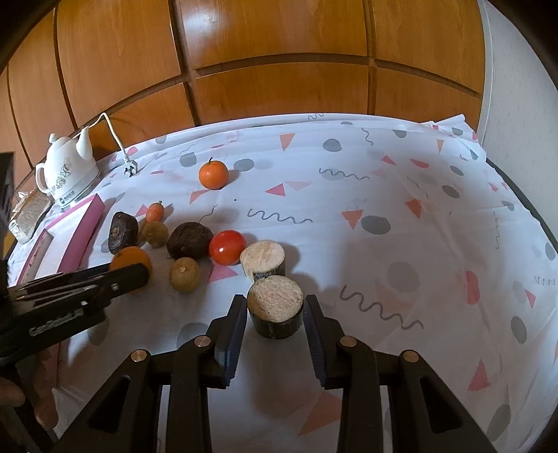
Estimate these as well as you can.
is the spot at pixel column 254, row 164 nearer to camera compared to the spot at pixel column 298, row 362 Answer: no
The spot at pixel column 238, row 154 is how far from the camera? A rough figure will do. Answer: 32cm
Now find how far the spot at pixel column 254, row 164 is from the spot at pixel column 190, row 366. A rough figure will do. Answer: 29cm
Please tell me the depth of the spot at pixel column 353, row 97 as seen from the camera. A rough figure will do. Answer: 36cm
